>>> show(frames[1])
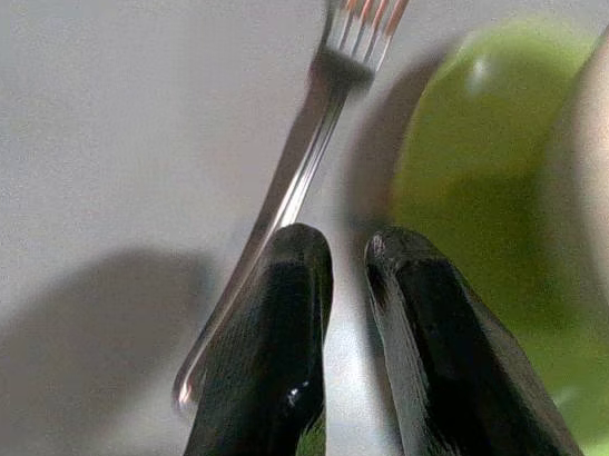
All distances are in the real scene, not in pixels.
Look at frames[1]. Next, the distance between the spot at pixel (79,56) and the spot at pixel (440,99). 116 mm
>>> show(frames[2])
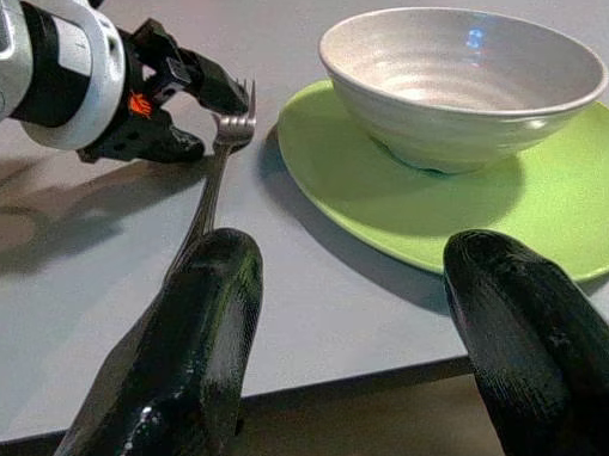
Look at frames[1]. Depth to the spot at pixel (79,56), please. 131 mm
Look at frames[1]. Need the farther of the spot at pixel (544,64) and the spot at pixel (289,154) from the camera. The spot at pixel (544,64)
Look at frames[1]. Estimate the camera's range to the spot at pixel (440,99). 156 mm
